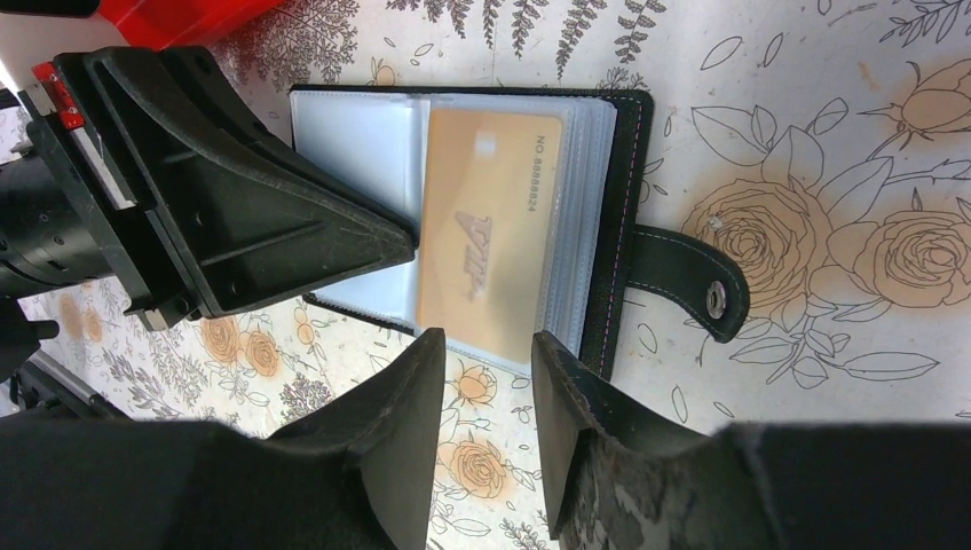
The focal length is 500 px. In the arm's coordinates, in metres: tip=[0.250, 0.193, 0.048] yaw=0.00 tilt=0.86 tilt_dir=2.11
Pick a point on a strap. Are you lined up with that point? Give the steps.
Strap: at (683, 269)
Spot straight below the gripper: (530, 320)
Error right in the image ≈ 0.048 m
Error up in the image ≈ 0.020 m
Image right, in the arm's axes = (cos(yaw), sin(yaw)) = (cos(0.00), sin(0.00)) = (1.000, 0.000)
Image up, in the arm's axes = (-sin(yaw), cos(yaw)) = (0.000, 1.000)
Move = error right * image right + error up * image up = 0.048 * (1.000, 0.000) + 0.020 * (0.000, 1.000) = (0.048, 0.020) m
Goal = tip + move = (0.250, 0.193) + (0.048, 0.020) = (0.298, 0.213) m
Length of the move = sqrt(0.048^2 + 0.020^2) = 0.052 m
Lined up (within 0.02 m)? 0.052 >= 0.02, so no
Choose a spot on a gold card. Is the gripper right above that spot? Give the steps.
Gold card: at (494, 149)
Spot straight below the gripper: (530, 320)
Error right in the image ≈ -0.013 m
Error up in the image ≈ 0.059 m
Image right, in the arm's axes = (cos(yaw), sin(yaw)) = (cos(0.00), sin(0.00)) = (1.000, 0.000)
Image up, in the arm's axes = (-sin(yaw), cos(yaw)) = (0.000, 1.000)
Move = error right * image right + error up * image up = -0.013 * (1.000, 0.000) + 0.059 * (0.000, 1.000) = (-0.013, 0.059) m
Goal = tip + move = (0.250, 0.193) + (-0.013, 0.059) = (0.237, 0.252) m
Length of the move = sqrt((-0.013)^2 + 0.059^2) = 0.060 m
Lined up (within 0.02 m)? 0.060 >= 0.02, so no
